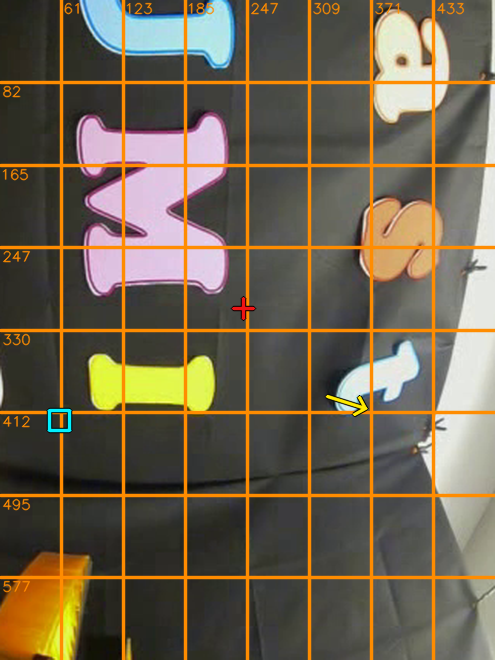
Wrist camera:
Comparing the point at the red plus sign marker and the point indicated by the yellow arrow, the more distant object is the point indicated by the yellow arrow.
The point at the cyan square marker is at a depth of 1083 mm.
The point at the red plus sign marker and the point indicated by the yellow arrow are 519 mm apart.
